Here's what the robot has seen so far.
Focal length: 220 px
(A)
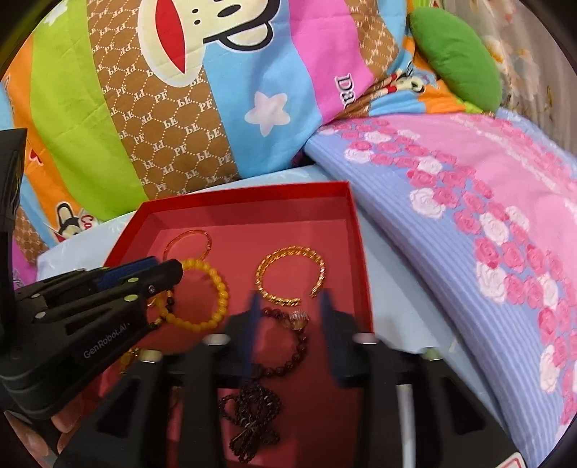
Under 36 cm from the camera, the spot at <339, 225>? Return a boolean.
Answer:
True
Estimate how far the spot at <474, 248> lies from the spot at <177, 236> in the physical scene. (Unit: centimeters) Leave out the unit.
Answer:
30.7
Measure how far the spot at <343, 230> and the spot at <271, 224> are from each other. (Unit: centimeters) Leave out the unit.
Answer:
7.5
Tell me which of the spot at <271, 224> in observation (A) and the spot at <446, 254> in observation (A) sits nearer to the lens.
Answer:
spot at <446, 254> in observation (A)
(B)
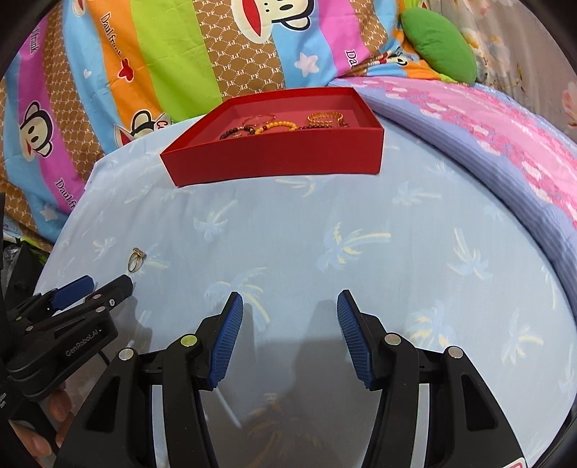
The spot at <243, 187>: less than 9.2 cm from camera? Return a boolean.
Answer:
False
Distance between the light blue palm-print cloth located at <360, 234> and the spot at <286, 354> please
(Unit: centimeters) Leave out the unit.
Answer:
9.9
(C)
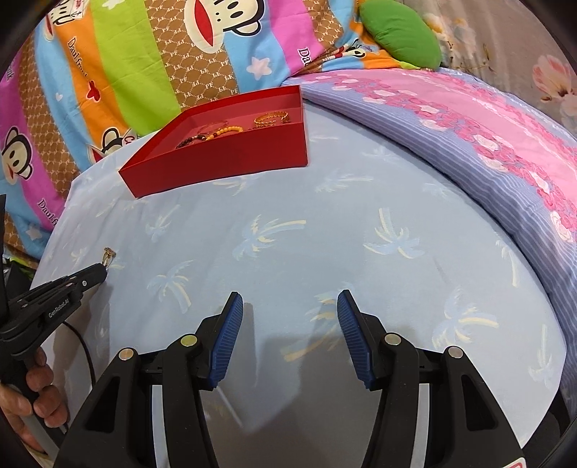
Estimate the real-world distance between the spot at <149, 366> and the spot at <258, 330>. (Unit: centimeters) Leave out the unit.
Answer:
6.9
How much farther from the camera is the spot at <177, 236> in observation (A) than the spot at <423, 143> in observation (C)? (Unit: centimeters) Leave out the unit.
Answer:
5.9
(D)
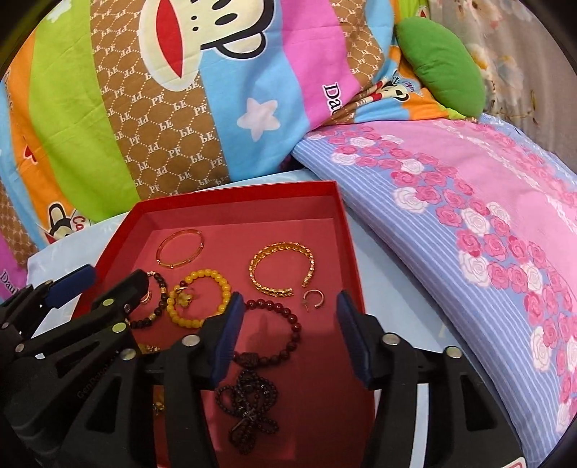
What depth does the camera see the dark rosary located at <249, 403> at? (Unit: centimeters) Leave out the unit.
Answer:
11.5
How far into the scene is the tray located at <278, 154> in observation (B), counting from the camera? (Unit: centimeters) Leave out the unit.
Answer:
20.2
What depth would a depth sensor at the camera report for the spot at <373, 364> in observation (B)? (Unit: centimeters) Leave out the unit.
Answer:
6.6
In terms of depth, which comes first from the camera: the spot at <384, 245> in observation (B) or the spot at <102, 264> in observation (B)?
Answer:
spot at <384, 245> in observation (B)
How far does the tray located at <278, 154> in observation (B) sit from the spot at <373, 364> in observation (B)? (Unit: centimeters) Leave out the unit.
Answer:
19.0
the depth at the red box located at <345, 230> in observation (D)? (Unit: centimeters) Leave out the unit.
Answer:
16.3
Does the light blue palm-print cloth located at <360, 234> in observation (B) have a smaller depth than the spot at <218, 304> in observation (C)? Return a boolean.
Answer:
False
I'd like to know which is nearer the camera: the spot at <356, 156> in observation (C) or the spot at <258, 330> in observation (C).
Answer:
spot at <258, 330> in observation (C)
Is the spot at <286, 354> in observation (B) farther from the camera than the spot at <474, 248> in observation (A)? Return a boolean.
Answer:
False
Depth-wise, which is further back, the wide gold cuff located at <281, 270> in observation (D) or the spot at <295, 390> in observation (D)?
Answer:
wide gold cuff located at <281, 270> in observation (D)
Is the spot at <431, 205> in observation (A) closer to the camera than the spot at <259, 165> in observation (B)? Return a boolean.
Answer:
True
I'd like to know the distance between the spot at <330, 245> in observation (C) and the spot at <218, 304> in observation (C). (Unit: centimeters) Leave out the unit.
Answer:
8.6
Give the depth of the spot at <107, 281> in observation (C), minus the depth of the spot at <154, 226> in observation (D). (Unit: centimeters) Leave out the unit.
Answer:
-8.8
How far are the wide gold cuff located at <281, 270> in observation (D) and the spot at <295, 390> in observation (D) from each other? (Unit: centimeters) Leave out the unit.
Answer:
10.4
